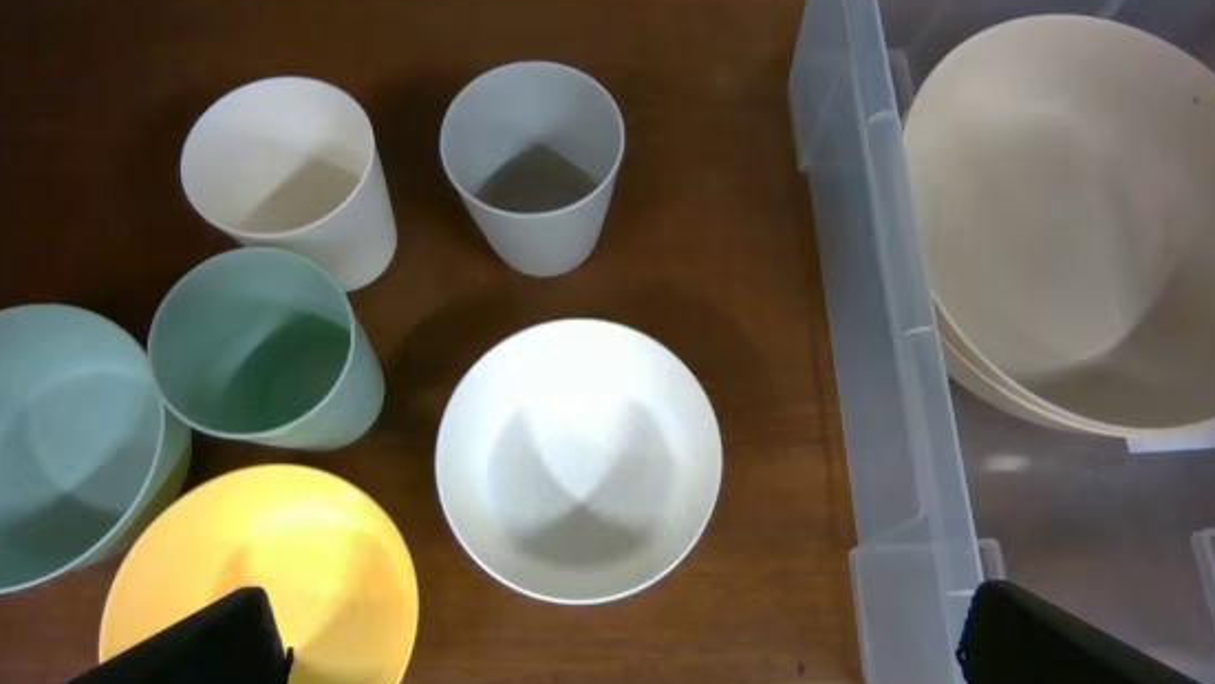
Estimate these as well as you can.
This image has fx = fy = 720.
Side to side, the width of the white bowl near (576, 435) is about 0.12 meters.
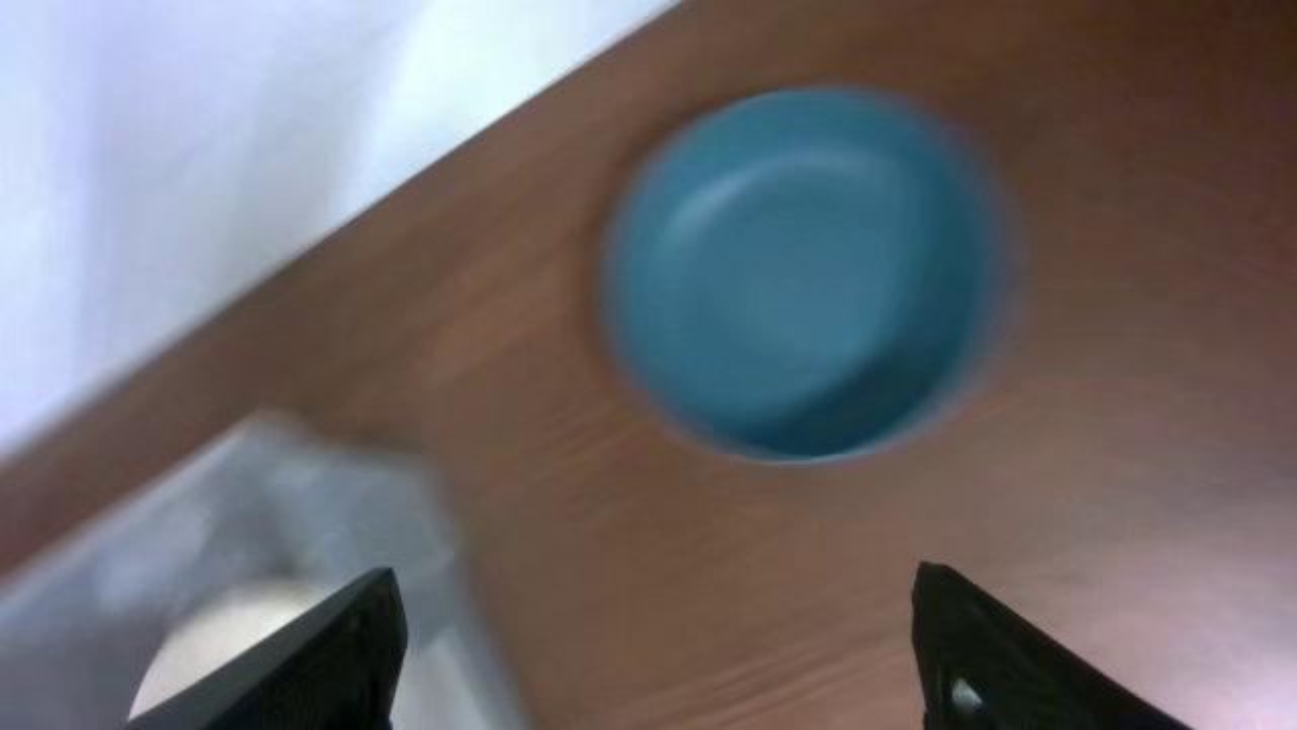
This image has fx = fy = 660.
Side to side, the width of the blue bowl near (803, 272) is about 0.23 meters.
